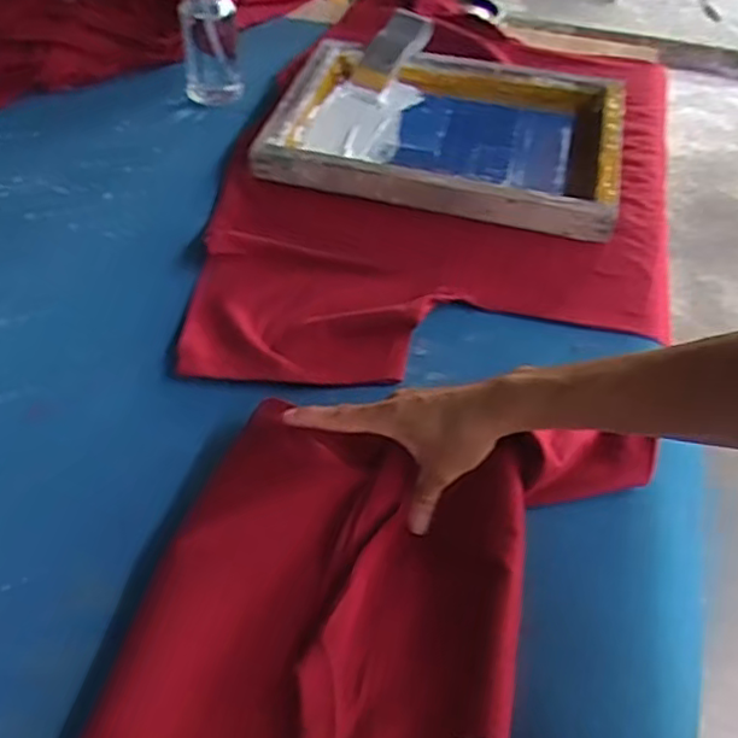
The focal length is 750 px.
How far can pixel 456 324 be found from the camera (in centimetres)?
70.5

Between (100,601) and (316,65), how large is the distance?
741 millimetres

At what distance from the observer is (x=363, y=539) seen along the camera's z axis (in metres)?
0.545

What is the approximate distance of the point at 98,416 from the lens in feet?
2.064

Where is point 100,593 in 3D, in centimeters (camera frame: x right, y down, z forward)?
(-18.7, 15.7, 52.3)

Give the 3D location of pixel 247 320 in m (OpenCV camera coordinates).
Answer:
(-0.112, -0.045, 0.692)

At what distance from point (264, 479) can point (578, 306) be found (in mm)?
387

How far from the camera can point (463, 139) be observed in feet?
3.002

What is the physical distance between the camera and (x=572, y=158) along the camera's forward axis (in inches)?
35.09

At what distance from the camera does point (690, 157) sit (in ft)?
7.737

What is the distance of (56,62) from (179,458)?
0.607m

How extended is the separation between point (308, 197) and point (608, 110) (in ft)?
1.245

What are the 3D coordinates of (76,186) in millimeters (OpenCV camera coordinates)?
(-327, -204, 839)

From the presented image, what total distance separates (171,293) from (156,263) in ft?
0.151

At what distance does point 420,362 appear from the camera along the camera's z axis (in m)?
0.678

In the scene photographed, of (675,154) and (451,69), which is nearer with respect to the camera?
(451,69)

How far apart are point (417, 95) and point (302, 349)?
1.562ft

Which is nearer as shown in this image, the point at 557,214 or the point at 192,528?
the point at 192,528

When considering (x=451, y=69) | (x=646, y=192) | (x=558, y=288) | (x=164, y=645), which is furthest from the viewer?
(x=451, y=69)

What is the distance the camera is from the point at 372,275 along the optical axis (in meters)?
0.748

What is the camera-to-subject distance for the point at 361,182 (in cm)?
81.5

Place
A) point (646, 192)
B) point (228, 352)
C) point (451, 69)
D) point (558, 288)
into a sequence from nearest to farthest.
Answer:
point (228, 352), point (558, 288), point (646, 192), point (451, 69)

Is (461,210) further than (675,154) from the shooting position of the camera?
No
